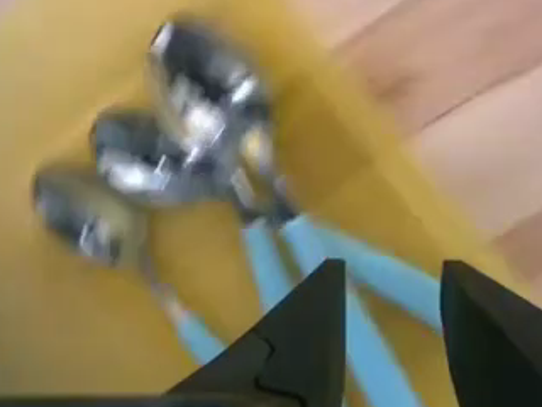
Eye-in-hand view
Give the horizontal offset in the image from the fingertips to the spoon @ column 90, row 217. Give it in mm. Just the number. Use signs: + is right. -94
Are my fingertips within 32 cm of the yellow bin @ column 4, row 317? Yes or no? yes
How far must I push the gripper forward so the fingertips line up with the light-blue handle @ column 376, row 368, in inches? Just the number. 2.1
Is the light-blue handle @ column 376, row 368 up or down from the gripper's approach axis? down
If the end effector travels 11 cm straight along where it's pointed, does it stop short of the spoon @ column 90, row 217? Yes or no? no
